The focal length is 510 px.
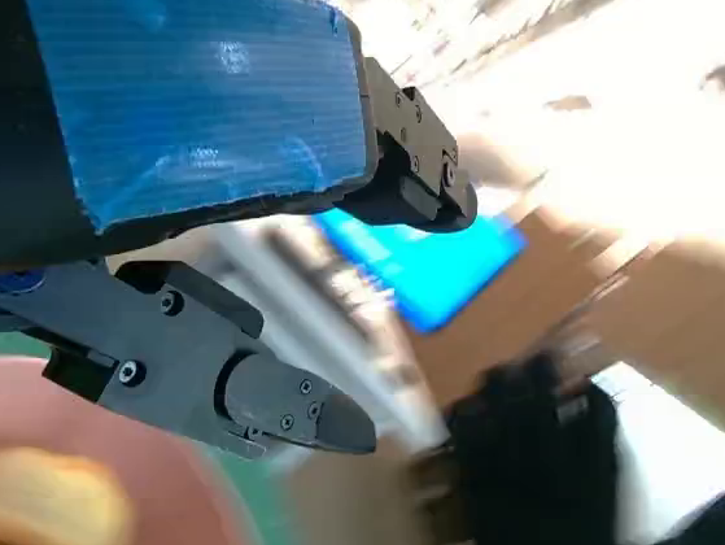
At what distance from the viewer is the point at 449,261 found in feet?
4.306

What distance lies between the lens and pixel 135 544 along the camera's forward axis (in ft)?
0.974

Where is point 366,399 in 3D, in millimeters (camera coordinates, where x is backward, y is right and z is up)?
(-1168, 10, -290)

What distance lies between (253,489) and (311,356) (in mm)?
631

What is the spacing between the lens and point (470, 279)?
1.320 metres

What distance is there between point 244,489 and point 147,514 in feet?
0.670

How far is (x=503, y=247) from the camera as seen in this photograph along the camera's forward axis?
51.54 inches

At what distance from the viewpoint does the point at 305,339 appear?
112.9 centimetres

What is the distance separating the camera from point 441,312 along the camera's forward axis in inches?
52.38

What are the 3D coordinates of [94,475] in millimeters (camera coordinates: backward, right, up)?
(-294, -155, -117)

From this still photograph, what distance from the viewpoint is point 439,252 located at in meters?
1.308

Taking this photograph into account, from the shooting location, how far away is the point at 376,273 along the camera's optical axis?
4.294 ft
